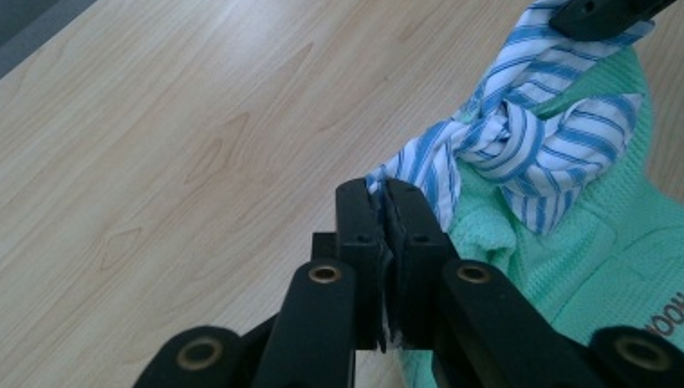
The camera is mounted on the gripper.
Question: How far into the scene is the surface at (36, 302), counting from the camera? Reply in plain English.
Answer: Measured from the camera, the surface at (36, 302) is 21.8 cm away.

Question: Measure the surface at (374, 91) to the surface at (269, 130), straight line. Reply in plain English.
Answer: The vector from the surface at (374, 91) to the surface at (269, 130) has a length of 7.4 cm.

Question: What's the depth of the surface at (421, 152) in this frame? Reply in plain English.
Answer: From the look of it, the surface at (421, 152) is 9.7 cm from the camera.

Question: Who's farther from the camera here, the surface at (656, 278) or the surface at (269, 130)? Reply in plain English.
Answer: Of the two, the surface at (656, 278) and the surface at (269, 130), the farther is the surface at (269, 130).

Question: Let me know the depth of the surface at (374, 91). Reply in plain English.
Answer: The range from the camera to the surface at (374, 91) is 25.8 cm.

